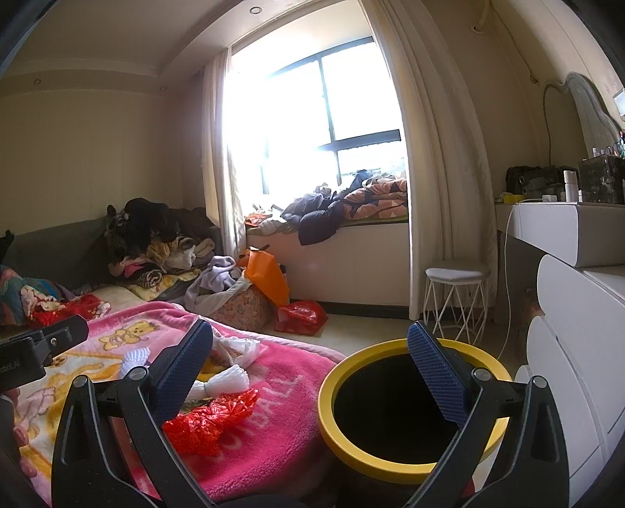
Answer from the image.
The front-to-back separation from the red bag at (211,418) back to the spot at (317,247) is 1.5 m.
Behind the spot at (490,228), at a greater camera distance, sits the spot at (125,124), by 0.7 m.
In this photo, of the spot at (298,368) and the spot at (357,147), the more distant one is the spot at (357,147).
